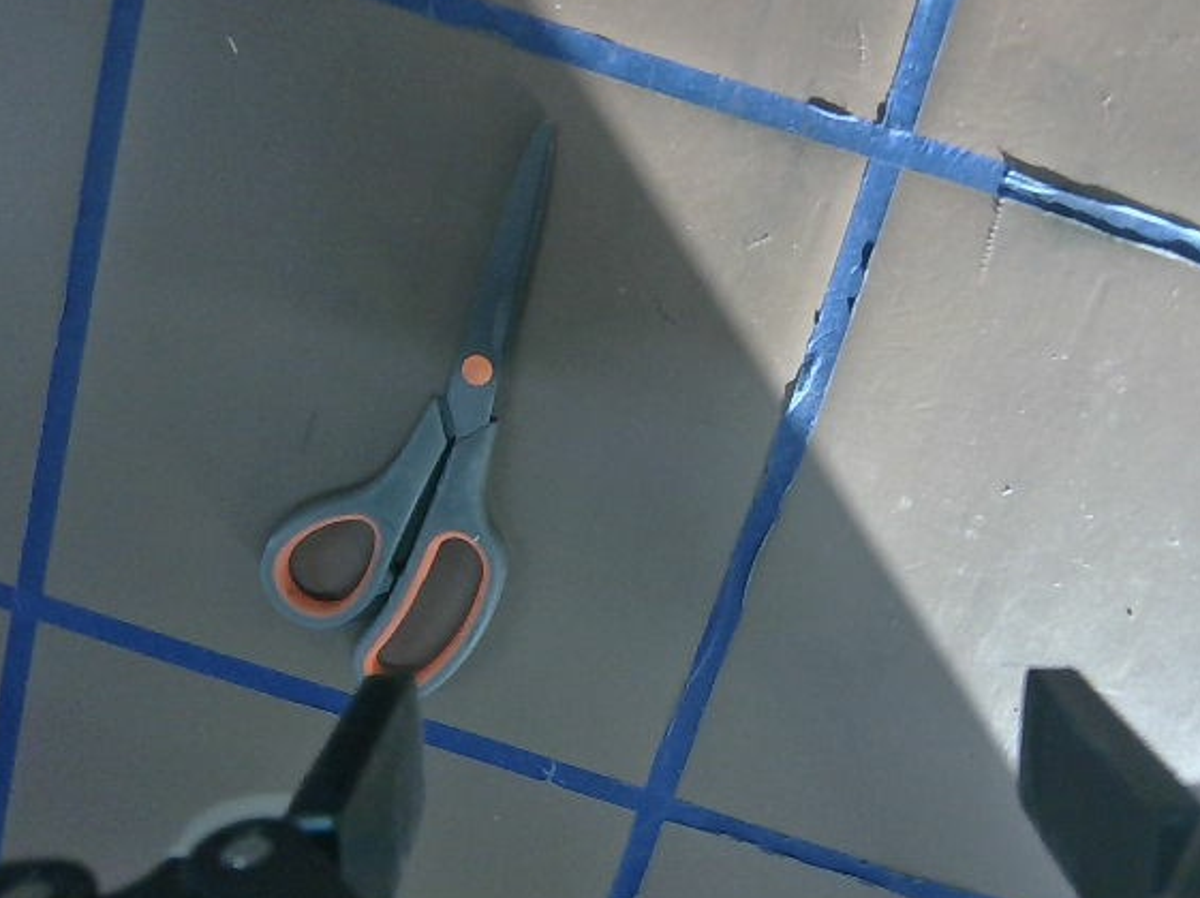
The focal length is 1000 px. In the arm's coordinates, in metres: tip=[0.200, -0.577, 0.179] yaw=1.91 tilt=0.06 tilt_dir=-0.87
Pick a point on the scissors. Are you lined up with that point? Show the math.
Scissors: pixel (401, 550)
Spot straight below the gripper: (723, 442)
Error right in the picture ≈ -0.108 m
Error up in the picture ≈ -0.036 m
Picture right, in the arm's axes = (cos(yaw), sin(yaw)) = (cos(1.91), sin(1.91)) = (-0.333, 0.943)
Picture up, in the arm's axes = (-sin(yaw), cos(yaw)) = (-0.943, -0.333)
Move = error right × picture right + error up × picture up = -0.108 × (-0.333, 0.943) + (-0.036) × (-0.943, -0.333) = (0.070, -0.090) m
Target = tip + move = (0.200, -0.577) + (0.070, -0.090) = (0.270, -0.667) m
Distance to move = √(0.070² + (-0.090)²) = 0.114 m
Lined up (within 0.02 m)? 0.114 ≥ 0.02, so no
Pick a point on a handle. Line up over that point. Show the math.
Handle: pixel (439, 610)
Spot straight below the gripper: (723, 442)
Error right in the picture ≈ -0.097 m
Error up in the picture ≈ -0.058 m
Picture right, in the arm's axes = (cos(yaw), sin(yaw)) = (cos(1.91), sin(1.91)) = (-0.333, 0.943)
Picture up, in the arm's axes = (-sin(yaw), cos(yaw)) = (-0.943, -0.333)
Move = error right × picture right + error up × picture up = -0.097 × (-0.333, 0.943) + (-0.058) × (-0.943, -0.333) = (0.087, -0.072) m
Target = tip + move = (0.200, -0.577) + (0.087, -0.072) = (0.287, -0.649) m
Distance to move = √(0.087² + (-0.072)²) = 0.113 m
Lined up before moving (within 0.02 m)? 0.113 ≥ 0.02, so no
